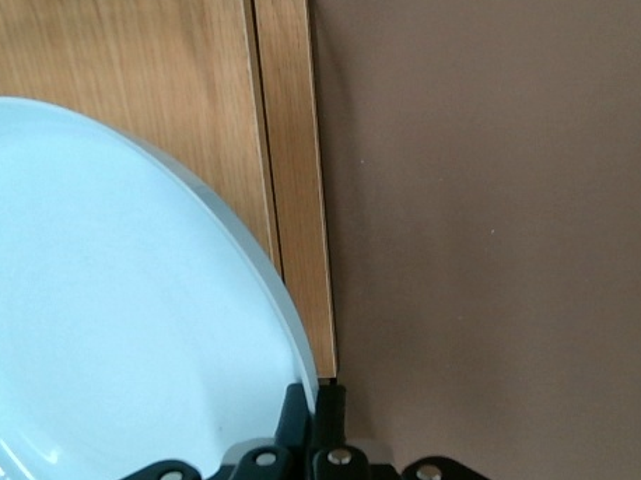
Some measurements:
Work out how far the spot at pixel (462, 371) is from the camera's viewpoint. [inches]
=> That's 17.6 inches.
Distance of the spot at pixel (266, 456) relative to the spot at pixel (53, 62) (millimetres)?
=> Looks like 180 millimetres.
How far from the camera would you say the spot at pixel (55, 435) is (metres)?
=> Somewhere near 0.219 metres.
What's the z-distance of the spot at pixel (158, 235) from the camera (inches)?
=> About 6.6 inches from the camera.
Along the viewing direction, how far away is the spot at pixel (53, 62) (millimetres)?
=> About 218 millimetres from the camera.
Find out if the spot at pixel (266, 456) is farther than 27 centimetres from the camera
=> no
